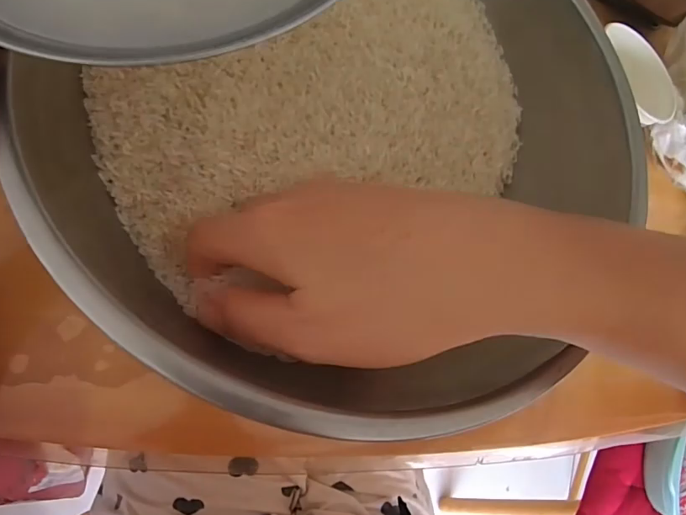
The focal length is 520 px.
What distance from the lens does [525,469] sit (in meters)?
1.131

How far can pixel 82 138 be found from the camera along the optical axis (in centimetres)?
21.0

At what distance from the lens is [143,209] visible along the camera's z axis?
0.224m

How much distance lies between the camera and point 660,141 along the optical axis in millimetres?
369

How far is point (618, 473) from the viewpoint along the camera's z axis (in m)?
0.685

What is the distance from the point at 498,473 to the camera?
3.674 ft

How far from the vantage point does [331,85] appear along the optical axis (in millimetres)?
259
